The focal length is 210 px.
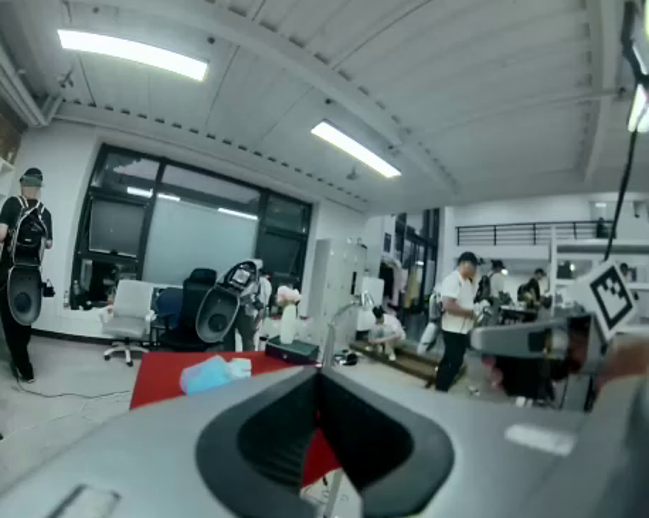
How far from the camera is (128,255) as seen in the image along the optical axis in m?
2.300

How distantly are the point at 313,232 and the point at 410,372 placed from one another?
113.06 inches

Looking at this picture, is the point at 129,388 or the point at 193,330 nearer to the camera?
the point at 129,388

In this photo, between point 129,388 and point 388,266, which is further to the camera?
point 388,266

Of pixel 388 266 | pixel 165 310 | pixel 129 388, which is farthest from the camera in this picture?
pixel 388 266

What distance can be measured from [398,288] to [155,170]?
524.7cm

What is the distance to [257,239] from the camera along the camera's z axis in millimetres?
3515

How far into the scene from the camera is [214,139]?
2615 millimetres

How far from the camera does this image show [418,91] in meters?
1.521

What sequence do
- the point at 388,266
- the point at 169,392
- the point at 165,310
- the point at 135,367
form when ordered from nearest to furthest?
the point at 169,392 < the point at 135,367 < the point at 165,310 < the point at 388,266

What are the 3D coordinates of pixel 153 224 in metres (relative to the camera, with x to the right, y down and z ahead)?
(-2.391, -0.503, 2.503)

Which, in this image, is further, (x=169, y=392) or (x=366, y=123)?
(x=366, y=123)

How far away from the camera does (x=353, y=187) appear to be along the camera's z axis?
12.897 feet

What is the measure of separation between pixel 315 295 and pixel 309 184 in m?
1.974

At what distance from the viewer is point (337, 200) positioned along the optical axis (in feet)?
13.581

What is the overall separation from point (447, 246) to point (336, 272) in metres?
5.626

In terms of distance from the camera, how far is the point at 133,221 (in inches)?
91.73

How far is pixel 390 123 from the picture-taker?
1.930 meters

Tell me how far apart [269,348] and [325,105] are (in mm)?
2234

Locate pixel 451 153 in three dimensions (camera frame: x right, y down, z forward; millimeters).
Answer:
(1583, -1316, 2325)

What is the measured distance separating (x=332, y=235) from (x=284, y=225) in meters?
0.972

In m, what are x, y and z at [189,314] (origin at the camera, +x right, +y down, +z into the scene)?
(-1.516, 0.628, 2.112)

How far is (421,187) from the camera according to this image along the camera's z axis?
341.2cm
